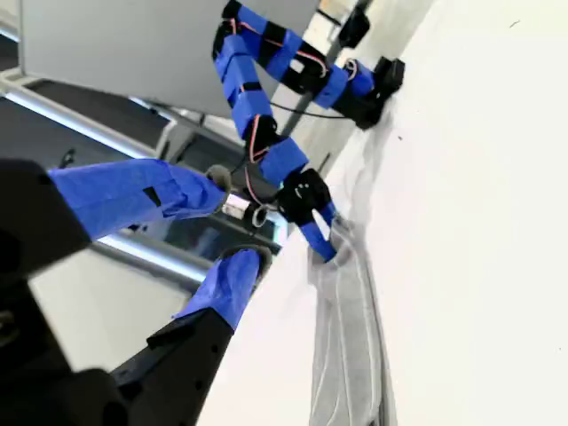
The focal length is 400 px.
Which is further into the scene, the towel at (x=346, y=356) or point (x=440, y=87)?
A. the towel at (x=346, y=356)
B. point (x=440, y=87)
B
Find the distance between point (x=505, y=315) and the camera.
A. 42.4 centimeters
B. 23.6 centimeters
B
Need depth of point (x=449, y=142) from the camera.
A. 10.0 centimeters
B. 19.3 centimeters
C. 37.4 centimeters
C
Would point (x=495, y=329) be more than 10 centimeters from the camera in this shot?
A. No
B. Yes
B
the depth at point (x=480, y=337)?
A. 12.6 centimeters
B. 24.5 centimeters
B
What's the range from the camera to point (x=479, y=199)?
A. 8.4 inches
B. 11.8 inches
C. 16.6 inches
B
